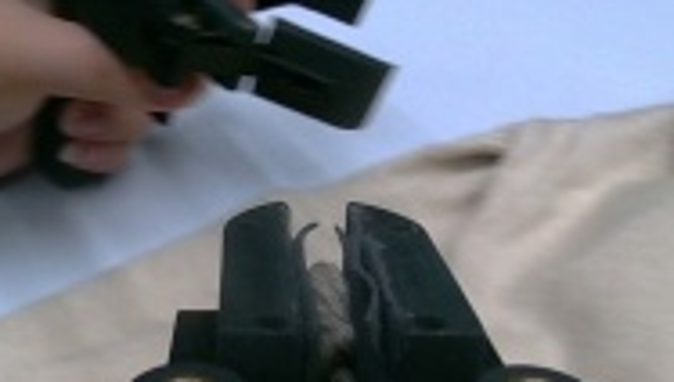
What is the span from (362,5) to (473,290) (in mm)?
137

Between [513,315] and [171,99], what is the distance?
133 mm

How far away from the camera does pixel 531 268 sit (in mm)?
273

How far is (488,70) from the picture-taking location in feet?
1.393

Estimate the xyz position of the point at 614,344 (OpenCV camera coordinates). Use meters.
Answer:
(0.079, 0.045, 0.233)

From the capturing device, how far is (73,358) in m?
0.237

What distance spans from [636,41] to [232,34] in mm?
313

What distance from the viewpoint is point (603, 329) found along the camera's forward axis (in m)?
0.237

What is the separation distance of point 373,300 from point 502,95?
32.7 centimetres

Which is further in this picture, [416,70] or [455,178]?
[416,70]

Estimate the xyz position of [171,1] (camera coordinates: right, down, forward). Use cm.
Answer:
(-4.8, -5.4, 22.5)

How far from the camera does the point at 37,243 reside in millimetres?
290

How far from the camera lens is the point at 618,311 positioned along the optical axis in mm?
238

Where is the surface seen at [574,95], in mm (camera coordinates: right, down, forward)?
(117, -47, 408)

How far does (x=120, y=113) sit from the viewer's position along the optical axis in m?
0.293

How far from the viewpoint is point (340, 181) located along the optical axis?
32.3cm

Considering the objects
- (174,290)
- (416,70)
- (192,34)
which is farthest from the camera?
(416,70)

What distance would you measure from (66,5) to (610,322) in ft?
0.652

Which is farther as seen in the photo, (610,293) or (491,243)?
(491,243)

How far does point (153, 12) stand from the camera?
223 millimetres

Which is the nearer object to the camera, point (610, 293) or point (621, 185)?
point (610, 293)

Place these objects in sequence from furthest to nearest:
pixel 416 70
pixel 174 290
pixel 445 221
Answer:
pixel 416 70
pixel 445 221
pixel 174 290

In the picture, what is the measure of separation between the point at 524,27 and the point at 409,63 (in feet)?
0.285
